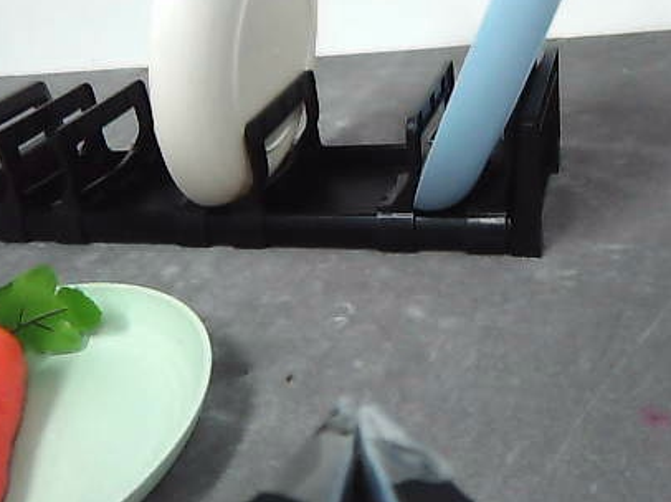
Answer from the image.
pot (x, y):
not found
camera-nearest of the spot at (521, 156) and the spot at (481, 430):
spot at (481, 430)
cream-white plate (x, y):
(228, 45)
the spot at (309, 238) z-depth (cm):
45.4
depth gap the rack located at (314, 208) vs the spot at (494, 40) (cm):
15.4
the green plate located at (146, 383) z distance from camera (cm):
36.0
